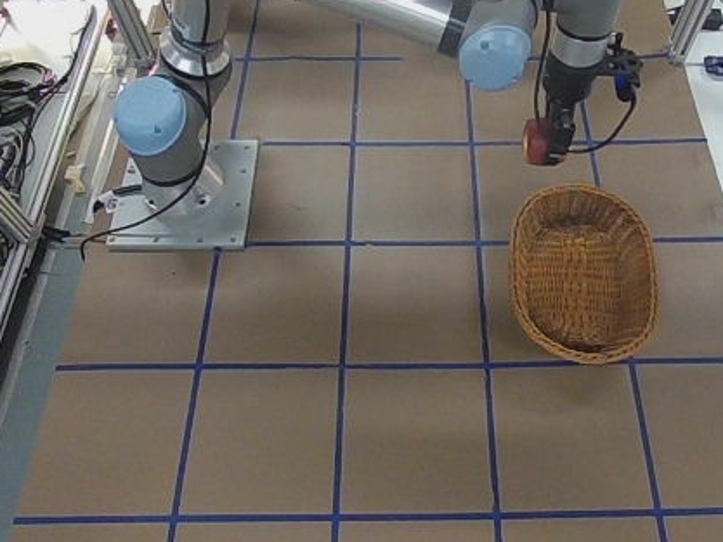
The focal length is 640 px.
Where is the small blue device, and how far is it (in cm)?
(713, 64), 149.4 cm
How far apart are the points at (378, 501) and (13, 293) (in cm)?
151.3
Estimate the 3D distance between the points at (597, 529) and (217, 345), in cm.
66.8
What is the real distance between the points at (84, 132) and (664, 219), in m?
2.074
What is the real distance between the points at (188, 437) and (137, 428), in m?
0.082
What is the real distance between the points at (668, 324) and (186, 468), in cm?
82.0
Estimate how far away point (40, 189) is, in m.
2.072
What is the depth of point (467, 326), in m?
1.099
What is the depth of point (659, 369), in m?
1.057
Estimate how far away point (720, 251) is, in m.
1.167
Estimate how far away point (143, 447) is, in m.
1.001
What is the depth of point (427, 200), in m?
1.230
